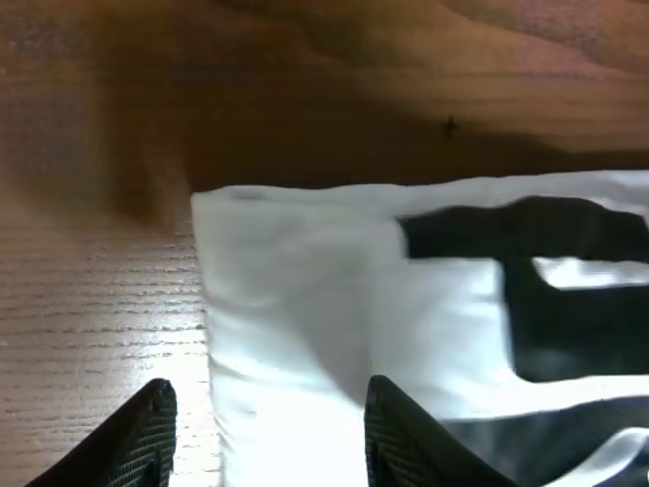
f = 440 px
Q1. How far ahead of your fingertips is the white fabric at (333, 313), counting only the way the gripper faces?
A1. Roughly 4.5cm

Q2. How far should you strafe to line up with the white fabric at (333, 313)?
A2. 2.4cm to the right

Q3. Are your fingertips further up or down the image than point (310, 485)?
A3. Up

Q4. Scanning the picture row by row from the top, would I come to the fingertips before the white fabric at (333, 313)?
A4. No

